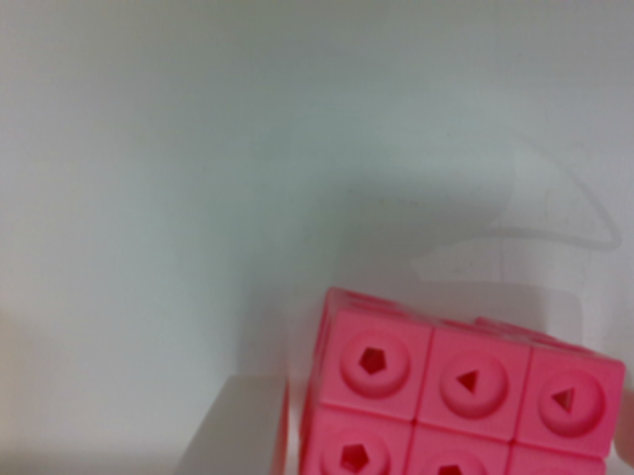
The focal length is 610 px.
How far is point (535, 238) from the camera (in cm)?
15.8
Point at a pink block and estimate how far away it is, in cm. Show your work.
Pixel: (569, 412)
Edge pixels: (562, 450), (579, 351)
Span in the image = sqrt((579 - 562)**2 + (450 - 351)**2) = 100 px
True span ~ 2.0 cm
Distance = focal length * true span / span in the image = 610 * 2.0 / 100 = 12.2 cm
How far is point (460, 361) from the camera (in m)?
0.12
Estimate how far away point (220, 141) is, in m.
0.16
